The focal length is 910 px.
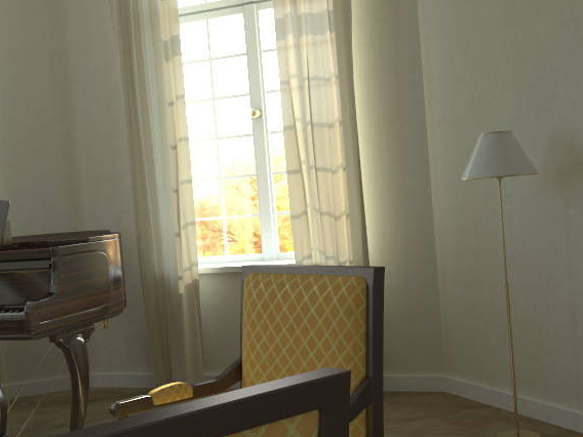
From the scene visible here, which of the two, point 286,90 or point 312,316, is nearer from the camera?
point 312,316

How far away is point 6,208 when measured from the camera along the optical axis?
4.77 metres

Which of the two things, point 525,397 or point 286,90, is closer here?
point 525,397

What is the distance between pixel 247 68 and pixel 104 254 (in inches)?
86.1

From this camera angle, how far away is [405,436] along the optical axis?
15.9 ft

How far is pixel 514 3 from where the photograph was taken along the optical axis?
4.92 meters

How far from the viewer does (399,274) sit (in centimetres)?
589

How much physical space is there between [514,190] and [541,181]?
23 cm

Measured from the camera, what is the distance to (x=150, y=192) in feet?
20.7

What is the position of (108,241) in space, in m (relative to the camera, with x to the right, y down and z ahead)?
(-1.00, 0.13, 4.94)

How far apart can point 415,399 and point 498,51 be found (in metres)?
2.15

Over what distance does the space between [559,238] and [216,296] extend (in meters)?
2.53

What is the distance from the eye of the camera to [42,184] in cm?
665

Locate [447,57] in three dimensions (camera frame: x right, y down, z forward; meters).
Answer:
(0.93, -0.96, 5.52)

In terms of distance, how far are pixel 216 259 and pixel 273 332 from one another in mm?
3701

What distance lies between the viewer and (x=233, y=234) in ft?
21.8

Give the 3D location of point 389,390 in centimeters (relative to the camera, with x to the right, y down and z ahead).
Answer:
(63, 111, 594)

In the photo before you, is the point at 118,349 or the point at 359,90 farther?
the point at 118,349

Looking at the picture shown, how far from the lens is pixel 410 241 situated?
5.86 m

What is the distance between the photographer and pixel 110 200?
6624 millimetres

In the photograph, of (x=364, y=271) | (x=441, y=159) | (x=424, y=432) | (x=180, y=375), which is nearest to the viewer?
(x=364, y=271)

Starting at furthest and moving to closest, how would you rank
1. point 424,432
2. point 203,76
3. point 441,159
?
1. point 203,76
2. point 441,159
3. point 424,432

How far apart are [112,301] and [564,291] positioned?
7.81ft
